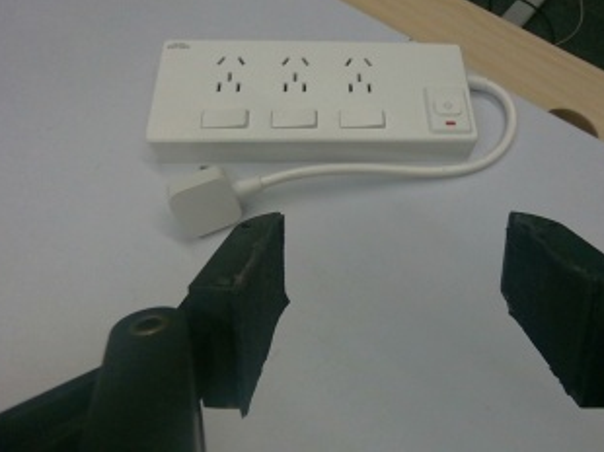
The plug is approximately 36 mm in width.
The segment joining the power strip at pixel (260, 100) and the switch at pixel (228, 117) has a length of 24 mm.
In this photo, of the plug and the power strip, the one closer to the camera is the plug.
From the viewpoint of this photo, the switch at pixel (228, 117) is 270 mm away.
